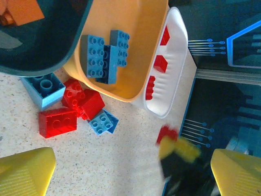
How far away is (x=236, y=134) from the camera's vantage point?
2.285ft

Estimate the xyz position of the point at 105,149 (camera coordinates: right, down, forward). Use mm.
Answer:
(-55, 112, 346)

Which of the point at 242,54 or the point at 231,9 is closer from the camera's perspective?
the point at 231,9

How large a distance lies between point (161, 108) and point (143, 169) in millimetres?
228

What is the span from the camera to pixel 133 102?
34.6 cm

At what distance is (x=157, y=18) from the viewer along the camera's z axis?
0.316 metres

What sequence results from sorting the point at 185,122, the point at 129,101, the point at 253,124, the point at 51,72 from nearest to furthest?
the point at 51,72, the point at 129,101, the point at 253,124, the point at 185,122

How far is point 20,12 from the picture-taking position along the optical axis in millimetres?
150

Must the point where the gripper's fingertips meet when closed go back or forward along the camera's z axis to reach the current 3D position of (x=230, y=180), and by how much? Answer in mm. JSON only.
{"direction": "back", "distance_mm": 17}

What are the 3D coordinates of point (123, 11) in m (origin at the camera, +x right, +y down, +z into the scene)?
(-0.013, -0.167, 0.306)

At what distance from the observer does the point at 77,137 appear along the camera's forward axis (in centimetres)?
27.8

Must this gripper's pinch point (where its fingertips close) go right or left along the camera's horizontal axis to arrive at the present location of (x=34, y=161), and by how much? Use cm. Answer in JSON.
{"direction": "left", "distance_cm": 4.7}

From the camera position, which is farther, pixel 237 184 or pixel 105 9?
pixel 105 9

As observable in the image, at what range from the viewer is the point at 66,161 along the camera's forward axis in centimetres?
26.9

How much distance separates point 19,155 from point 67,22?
0.151 m

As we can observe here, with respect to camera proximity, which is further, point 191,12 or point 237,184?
point 191,12

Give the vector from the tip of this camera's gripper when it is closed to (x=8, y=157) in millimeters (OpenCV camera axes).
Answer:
(-61, -5, -16)

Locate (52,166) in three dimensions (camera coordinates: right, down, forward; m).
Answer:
(-0.045, 0.040, 0.091)

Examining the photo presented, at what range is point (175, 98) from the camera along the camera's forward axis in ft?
2.099

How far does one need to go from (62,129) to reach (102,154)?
143mm

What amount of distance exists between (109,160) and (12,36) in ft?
0.972

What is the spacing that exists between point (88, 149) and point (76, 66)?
18.9 cm

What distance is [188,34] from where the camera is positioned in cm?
57.1

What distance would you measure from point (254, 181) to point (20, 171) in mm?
96

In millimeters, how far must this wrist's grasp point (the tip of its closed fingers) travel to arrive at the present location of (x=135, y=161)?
405

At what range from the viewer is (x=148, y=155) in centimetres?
53.3

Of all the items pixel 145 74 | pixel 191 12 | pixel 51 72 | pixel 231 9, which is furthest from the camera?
pixel 191 12
